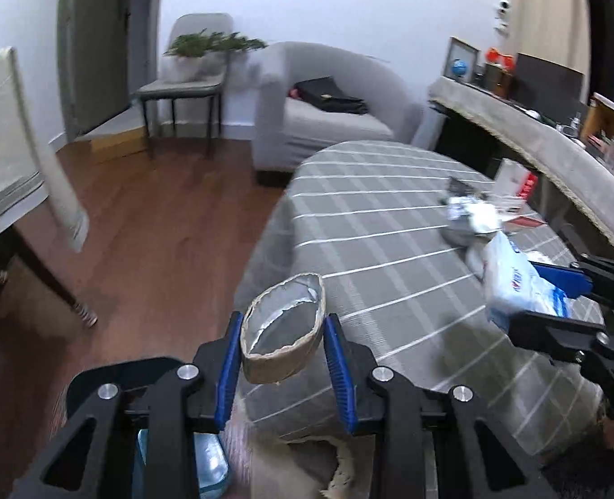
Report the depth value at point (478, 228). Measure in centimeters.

approximately 20.5 cm

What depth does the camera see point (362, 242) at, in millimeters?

approximately 220 mm

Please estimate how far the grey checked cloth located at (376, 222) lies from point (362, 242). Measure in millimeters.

approximately 38 mm

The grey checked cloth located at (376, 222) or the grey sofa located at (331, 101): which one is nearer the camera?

the grey checked cloth

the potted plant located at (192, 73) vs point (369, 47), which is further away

point (369, 47)

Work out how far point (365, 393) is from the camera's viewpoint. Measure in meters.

approximately 0.075 m

